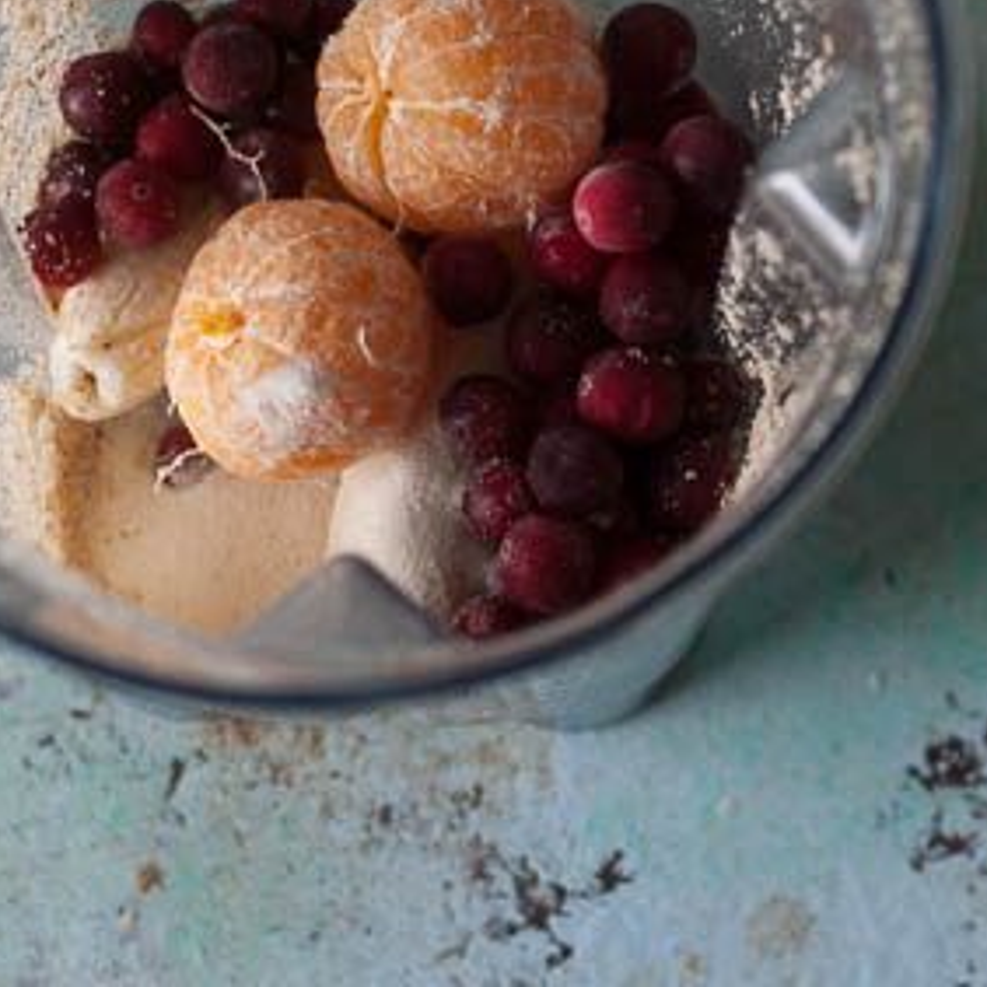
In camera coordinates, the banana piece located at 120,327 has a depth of 0.723 m.
